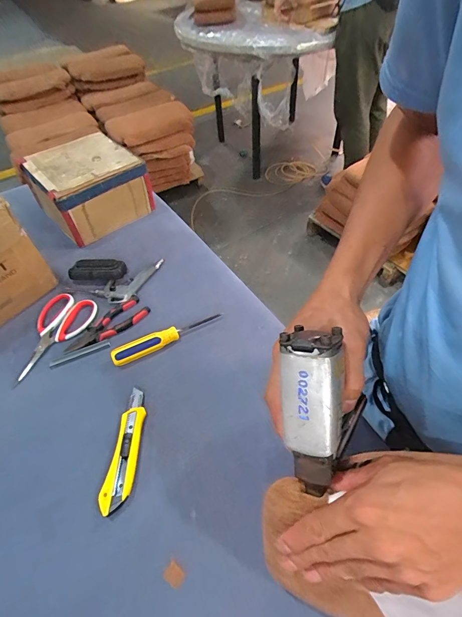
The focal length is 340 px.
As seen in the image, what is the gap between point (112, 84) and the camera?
2180mm

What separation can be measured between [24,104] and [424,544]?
2.516 meters

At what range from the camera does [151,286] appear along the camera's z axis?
2.244 feet

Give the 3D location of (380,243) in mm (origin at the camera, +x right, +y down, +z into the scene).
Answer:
(142, -62, 328)

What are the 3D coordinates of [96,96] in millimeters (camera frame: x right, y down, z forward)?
(-836, -1323, 2141)

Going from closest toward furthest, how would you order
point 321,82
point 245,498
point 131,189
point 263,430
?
1. point 245,498
2. point 263,430
3. point 131,189
4. point 321,82

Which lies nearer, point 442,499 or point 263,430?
point 442,499

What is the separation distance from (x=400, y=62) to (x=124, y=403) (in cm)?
51.8

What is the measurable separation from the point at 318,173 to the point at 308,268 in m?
0.817

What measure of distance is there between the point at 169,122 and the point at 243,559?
217.4 cm

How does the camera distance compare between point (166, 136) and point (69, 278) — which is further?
point (166, 136)

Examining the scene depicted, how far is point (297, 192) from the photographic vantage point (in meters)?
2.144

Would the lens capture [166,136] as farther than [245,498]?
Yes

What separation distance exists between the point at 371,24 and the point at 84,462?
1.849 metres

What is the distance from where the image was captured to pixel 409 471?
0.806 ft

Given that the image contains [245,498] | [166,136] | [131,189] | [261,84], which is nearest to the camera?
[245,498]

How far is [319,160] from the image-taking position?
91.98 inches

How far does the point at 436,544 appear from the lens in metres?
0.222

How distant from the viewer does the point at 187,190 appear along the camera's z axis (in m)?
2.242

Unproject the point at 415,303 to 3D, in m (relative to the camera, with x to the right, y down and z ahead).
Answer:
(0.181, -0.005, 0.336)

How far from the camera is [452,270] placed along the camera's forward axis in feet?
0.855

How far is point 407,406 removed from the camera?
36.8 cm

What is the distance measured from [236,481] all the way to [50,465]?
0.272 metres
